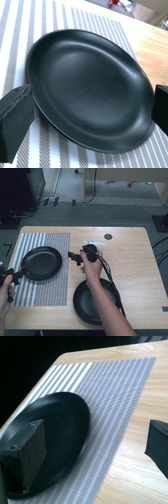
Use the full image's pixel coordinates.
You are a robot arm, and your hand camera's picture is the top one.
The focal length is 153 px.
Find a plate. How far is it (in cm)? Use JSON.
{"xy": [88, 89], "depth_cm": 23.8}
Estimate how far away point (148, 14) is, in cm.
179.4
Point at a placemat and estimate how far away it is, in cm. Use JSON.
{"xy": [1, 52], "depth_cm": 21.5}
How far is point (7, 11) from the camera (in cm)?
26.6
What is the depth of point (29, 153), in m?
0.160
